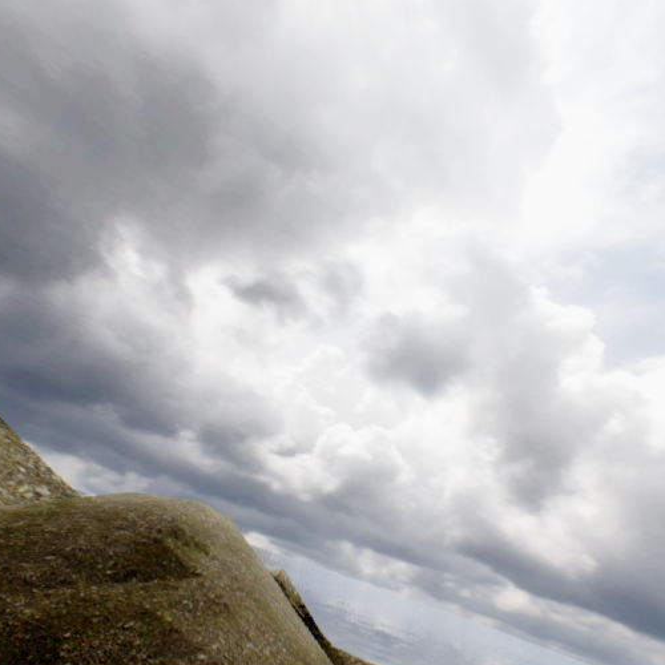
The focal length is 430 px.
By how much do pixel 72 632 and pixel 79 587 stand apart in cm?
91

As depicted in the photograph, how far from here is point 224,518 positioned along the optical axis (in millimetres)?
11028

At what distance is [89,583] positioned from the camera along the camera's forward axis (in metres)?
6.20

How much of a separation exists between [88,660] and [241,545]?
16.1 ft

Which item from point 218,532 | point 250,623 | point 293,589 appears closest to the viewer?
point 250,623

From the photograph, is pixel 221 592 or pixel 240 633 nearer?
pixel 240 633

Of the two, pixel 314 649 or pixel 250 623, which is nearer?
pixel 250 623

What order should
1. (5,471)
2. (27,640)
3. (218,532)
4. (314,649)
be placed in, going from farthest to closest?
(5,471)
(218,532)
(314,649)
(27,640)

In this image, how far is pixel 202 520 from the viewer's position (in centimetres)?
908

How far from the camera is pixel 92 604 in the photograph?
577 cm

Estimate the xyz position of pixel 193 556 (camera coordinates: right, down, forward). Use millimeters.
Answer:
(-2566, 4160, 7505)

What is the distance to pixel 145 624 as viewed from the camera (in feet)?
18.6

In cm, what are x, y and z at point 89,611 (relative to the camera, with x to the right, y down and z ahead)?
(-340, 392, 563)

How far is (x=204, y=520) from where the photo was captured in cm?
912

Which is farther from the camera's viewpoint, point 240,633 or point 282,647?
point 282,647

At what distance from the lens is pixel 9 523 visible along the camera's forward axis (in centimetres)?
746

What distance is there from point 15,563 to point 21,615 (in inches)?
49.8

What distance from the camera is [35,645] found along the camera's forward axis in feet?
16.3

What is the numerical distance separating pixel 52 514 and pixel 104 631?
3.50 meters

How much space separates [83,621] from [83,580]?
0.90m

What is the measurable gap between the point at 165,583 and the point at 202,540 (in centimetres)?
149

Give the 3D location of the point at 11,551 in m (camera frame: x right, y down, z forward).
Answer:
(-5.21, 3.58, 6.58)

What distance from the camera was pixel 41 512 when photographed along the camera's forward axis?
26.1 feet
